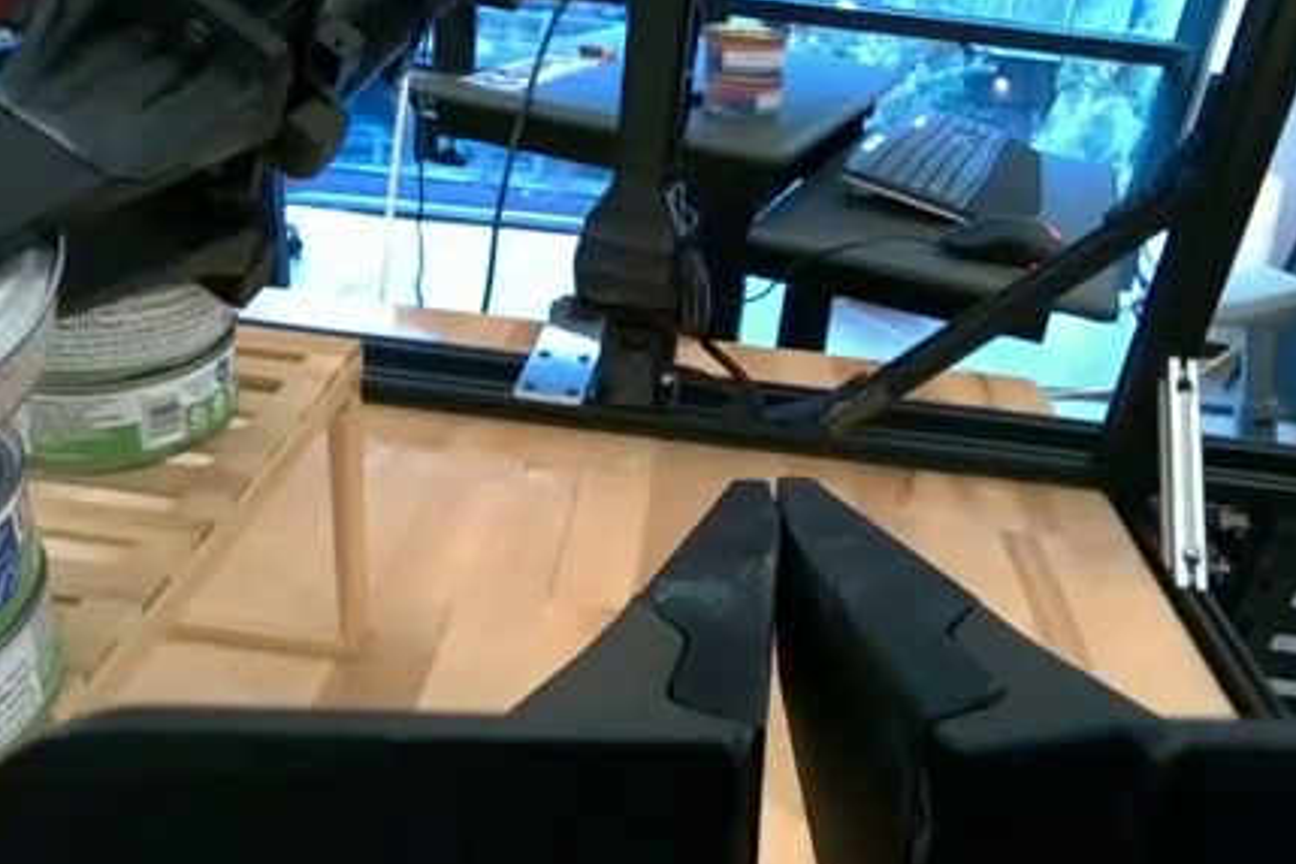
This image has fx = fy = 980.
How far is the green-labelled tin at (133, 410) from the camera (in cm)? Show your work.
True size ~ 2.6 cm
Edges: (126, 383), (148, 462)
Apparent size = sqrt((148 - 126)**2 + (462 - 383)**2) = 82 px
Distance = focal length * true size / apparent size = 980 * 2.6 / 82 = 31.1 cm
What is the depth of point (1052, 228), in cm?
100.0
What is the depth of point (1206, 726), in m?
0.036
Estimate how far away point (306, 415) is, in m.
0.370
